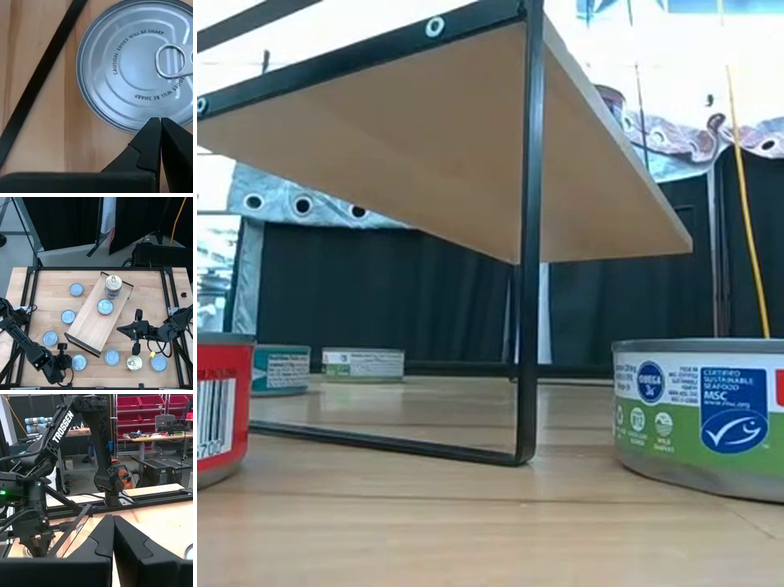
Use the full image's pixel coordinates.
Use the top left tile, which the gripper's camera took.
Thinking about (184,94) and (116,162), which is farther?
(184,94)

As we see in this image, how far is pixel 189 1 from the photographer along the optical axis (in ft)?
0.503

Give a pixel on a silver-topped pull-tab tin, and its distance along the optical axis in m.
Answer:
(150, 63), 0.130 m

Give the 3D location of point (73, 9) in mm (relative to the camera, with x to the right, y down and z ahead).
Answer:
(-18, -70, 176)

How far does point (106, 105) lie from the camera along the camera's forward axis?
134 millimetres

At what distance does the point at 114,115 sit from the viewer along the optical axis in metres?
0.132

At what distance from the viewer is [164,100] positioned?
0.126 metres

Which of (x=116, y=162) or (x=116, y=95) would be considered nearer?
(x=116, y=162)

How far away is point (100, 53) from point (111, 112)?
0.038 meters

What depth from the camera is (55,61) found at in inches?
6.77

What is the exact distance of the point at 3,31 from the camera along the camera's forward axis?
189 mm

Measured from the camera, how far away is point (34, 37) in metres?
0.181

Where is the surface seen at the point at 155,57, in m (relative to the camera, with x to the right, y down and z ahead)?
(0.037, -0.025, 0.129)

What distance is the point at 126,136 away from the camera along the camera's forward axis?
0.487 feet

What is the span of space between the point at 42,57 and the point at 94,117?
62 mm

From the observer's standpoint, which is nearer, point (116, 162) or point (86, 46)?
point (116, 162)

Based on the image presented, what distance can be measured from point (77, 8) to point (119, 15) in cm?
5.2

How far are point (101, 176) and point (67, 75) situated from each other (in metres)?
0.136
